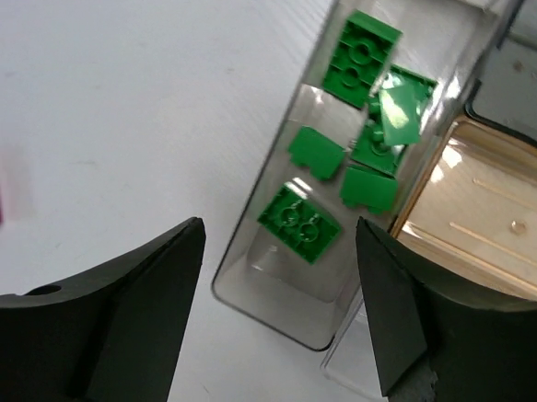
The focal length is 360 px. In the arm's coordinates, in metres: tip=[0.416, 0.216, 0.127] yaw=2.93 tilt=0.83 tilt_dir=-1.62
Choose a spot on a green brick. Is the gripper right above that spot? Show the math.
Green brick: at (311, 149)
Going straight down, the gripper lands at: (308, 203)
Offset right in the picture ~ 0.004 m
Offset up in the picture ~ 0.035 m
Picture right, in the arm's axes = (cos(yaw), sin(yaw)) = (cos(2.93), sin(2.93)) = (-0.978, 0.210)
Picture up, in the arm's axes = (-sin(yaw), cos(yaw)) = (-0.210, -0.978)
Move = offset right * picture right + offset up * picture up = 0.004 * (-0.978, 0.210) + 0.035 * (-0.210, -0.978) = (-0.011, -0.033) m
New position = tip + move = (0.416, 0.216) + (-0.011, -0.033) = (0.405, 0.183) m
Length of the move = sqrt((-0.011)**2 + (-0.033)**2) = 0.035 m
Lined up (within 0.02 m)? 0.035 >= 0.02, so no
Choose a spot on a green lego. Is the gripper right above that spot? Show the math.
Green lego: at (367, 40)
Going straight down, the gripper lands at: (308, 203)
Offset right in the picture ~ 0.035 m
Offset up in the picture ~ 0.099 m
Picture right, in the arm's axes = (cos(yaw), sin(yaw)) = (cos(2.93), sin(2.93)) = (-0.978, 0.210)
Picture up, in the arm's axes = (-sin(yaw), cos(yaw)) = (-0.210, -0.978)
Move = offset right * picture right + offset up * picture up = 0.035 * (-0.978, 0.210) + 0.099 * (-0.210, -0.978) = (-0.055, -0.089) m
New position = tip + move = (0.416, 0.216) + (-0.055, -0.089) = (0.361, 0.127) m
Length of the move = sqrt((-0.055)**2 + (-0.089)**2) = 0.105 m
Lined up (within 0.02 m)? 0.105 >= 0.02, so no
